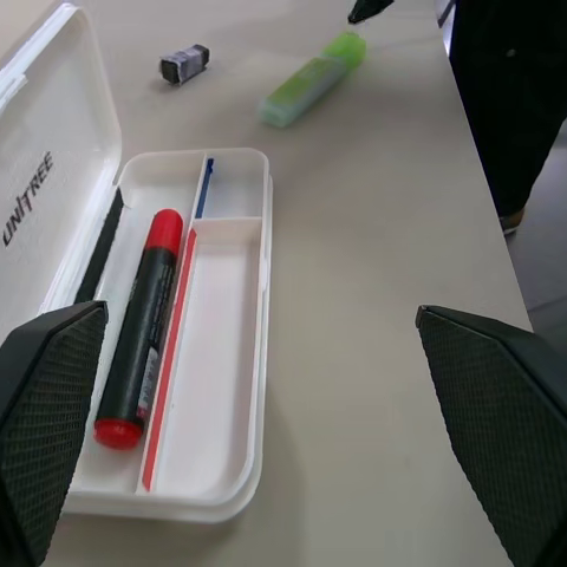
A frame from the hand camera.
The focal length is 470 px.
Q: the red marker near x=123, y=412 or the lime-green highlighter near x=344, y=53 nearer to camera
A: The red marker.
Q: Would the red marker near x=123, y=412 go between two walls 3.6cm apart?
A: Yes.
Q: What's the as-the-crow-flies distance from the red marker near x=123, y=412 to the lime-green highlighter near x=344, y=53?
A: 313mm.
